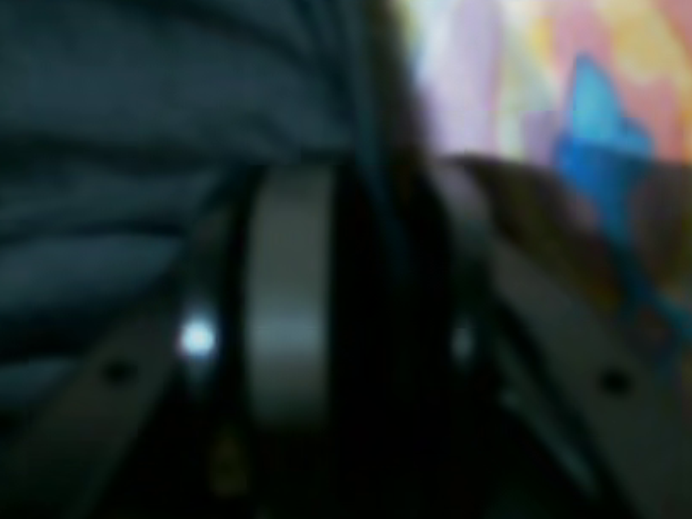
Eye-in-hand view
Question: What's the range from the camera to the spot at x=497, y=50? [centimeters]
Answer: 11.5 cm

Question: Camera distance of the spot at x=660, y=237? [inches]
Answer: 4.4 in

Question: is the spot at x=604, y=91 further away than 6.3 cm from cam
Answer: yes

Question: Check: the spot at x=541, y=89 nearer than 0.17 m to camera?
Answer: yes

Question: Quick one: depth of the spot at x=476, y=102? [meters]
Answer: 0.118 m

